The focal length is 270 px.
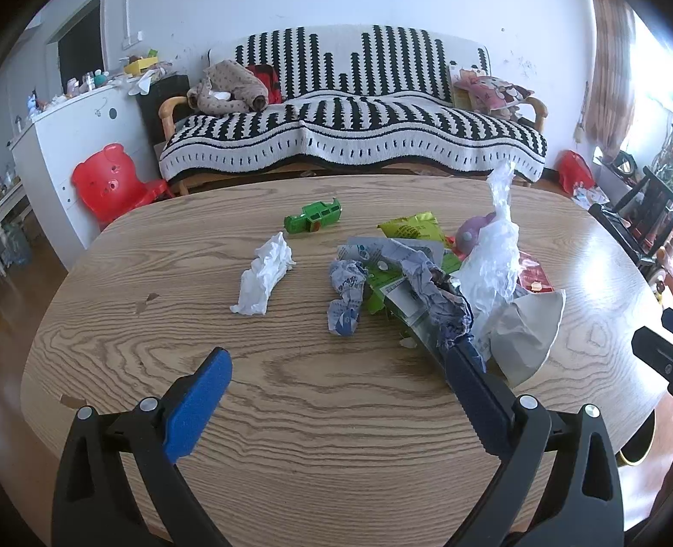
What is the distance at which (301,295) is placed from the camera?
280 mm

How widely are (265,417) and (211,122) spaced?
109.5 centimetres

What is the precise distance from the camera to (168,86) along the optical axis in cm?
100.4

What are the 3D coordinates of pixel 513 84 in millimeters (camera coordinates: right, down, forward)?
(870, -930, 819)

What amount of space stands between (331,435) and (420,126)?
0.965 m

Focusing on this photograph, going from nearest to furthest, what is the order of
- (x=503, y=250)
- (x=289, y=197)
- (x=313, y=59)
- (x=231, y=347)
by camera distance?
(x=503, y=250) < (x=231, y=347) < (x=289, y=197) < (x=313, y=59)

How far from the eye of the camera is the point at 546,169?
1596mm

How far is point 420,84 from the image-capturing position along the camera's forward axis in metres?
1.097

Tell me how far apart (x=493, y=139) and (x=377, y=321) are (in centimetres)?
98.7

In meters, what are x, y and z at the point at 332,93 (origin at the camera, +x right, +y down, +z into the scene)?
(-0.019, -0.931, 1.133)

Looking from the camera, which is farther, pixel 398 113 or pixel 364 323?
pixel 398 113

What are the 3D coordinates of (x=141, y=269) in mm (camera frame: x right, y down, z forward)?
(-297, -6, 321)

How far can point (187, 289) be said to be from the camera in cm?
29.0

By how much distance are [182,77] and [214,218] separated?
1.504 meters

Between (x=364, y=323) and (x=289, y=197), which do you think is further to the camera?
(x=289, y=197)

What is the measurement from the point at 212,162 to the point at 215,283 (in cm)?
81.0

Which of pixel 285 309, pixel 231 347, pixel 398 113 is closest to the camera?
pixel 231 347

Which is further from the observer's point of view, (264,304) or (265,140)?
(265,140)

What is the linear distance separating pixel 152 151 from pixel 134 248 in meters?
1.395

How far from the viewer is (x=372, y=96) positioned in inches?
44.64

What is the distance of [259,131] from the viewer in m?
0.829

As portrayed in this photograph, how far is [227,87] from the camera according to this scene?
3.169 ft

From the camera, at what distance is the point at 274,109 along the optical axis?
0.903 meters
